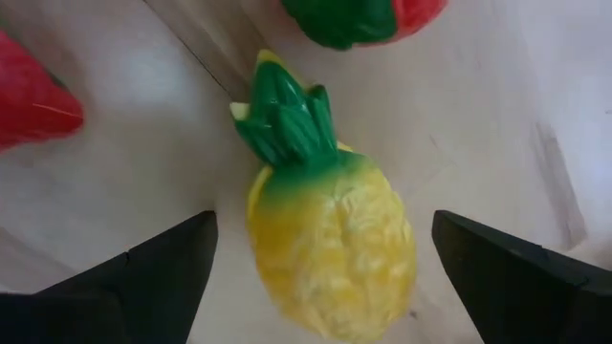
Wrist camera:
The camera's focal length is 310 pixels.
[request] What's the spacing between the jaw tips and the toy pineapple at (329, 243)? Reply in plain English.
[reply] The gap between the jaw tips and the toy pineapple at (329, 243) is about 4 centimetres.
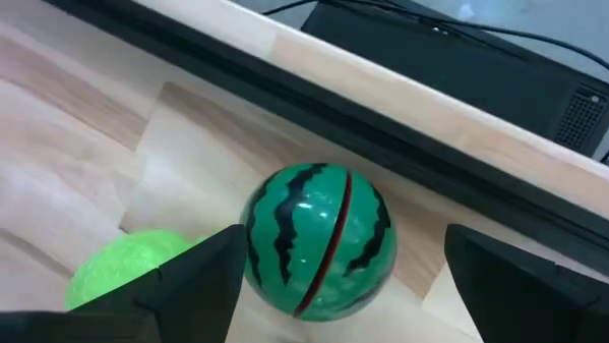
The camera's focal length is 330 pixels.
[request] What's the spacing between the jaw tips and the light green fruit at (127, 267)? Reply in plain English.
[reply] The gap between the jaw tips and the light green fruit at (127, 267) is about 10 centimetres.
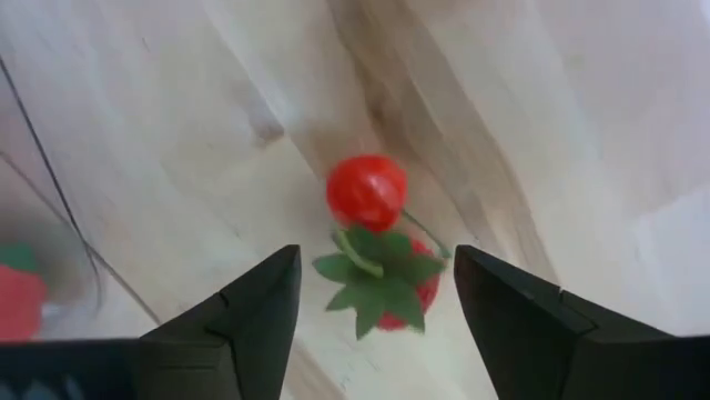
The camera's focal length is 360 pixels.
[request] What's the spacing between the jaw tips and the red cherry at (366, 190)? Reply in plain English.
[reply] The gap between the jaw tips and the red cherry at (366, 190) is about 2 centimetres.
